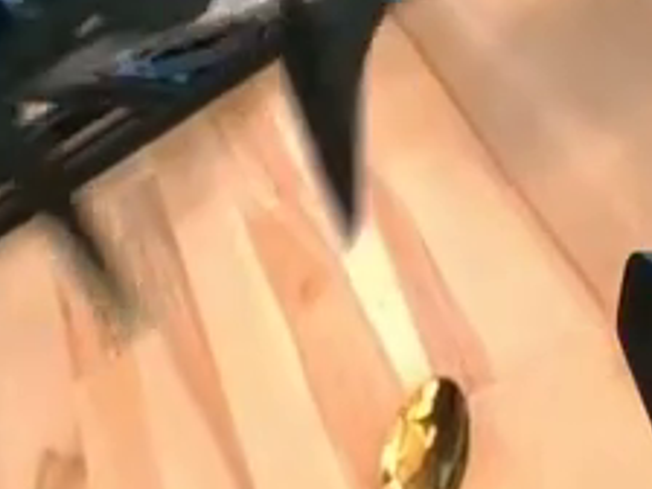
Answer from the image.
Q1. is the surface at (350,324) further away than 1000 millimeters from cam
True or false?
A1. False.

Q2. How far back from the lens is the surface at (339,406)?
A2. 482 millimeters.

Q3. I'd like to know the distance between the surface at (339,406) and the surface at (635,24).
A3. 259 millimeters.

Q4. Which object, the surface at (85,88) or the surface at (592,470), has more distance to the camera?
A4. The surface at (85,88).

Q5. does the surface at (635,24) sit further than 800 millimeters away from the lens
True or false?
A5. False.

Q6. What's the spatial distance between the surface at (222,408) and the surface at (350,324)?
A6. 81 millimeters.

